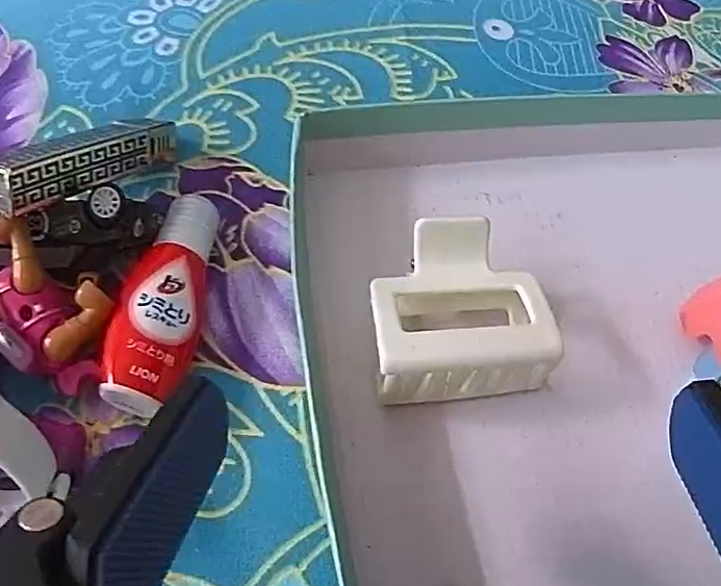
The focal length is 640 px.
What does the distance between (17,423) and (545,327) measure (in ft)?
0.483

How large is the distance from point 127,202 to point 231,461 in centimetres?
8.6

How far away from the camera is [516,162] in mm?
241

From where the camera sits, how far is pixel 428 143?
23.0 centimetres

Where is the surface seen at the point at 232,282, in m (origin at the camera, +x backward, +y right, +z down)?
(-0.215, -0.044, -0.003)

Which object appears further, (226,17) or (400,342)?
(226,17)

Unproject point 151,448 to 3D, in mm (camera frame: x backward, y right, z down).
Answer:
(-92, -32, 24)

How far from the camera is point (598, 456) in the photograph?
0.604 ft

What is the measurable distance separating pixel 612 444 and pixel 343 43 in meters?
0.198

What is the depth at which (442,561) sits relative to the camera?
169 mm

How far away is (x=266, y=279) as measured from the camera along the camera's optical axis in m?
0.216

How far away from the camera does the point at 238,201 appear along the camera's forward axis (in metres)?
0.230

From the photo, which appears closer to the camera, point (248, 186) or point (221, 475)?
point (221, 475)

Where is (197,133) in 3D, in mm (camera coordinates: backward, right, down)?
(-242, -66, -61)

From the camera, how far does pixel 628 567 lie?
16.6cm

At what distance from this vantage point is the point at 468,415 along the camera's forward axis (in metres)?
0.190

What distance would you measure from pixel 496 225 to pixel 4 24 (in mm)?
258

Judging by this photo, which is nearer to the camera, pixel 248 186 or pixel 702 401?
pixel 702 401

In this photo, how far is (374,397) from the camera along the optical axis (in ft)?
0.632

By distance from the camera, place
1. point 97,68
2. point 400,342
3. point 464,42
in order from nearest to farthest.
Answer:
point 400,342 < point 97,68 < point 464,42

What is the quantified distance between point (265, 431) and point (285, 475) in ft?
0.049

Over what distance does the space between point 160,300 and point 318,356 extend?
51 mm

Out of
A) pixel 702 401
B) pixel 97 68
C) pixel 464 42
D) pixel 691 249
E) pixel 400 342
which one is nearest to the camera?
pixel 702 401
